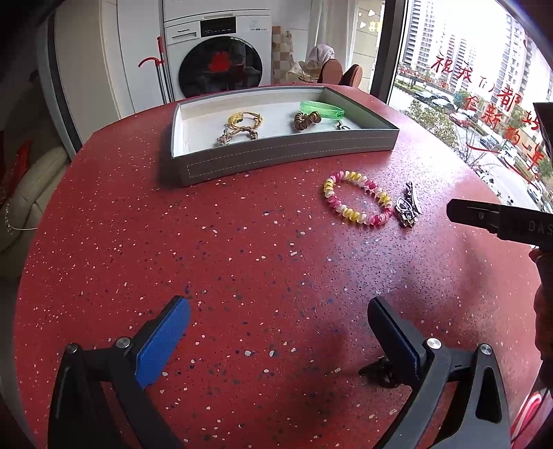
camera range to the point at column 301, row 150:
0.215 m
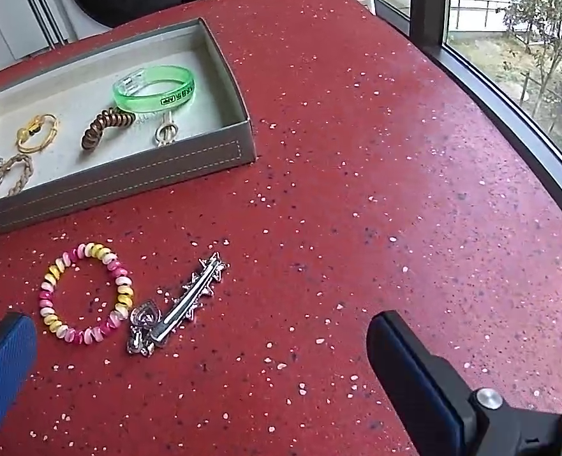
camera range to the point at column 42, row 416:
0.170 m
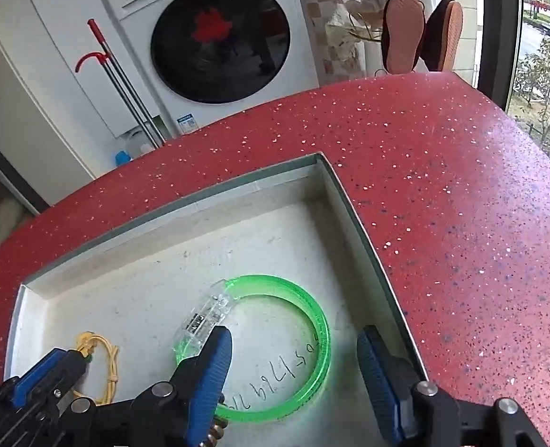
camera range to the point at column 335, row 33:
0.725 m
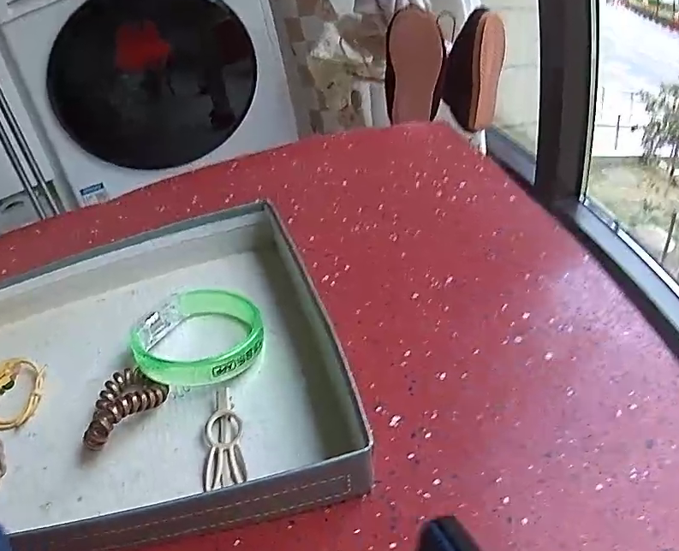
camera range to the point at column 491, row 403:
0.253 m
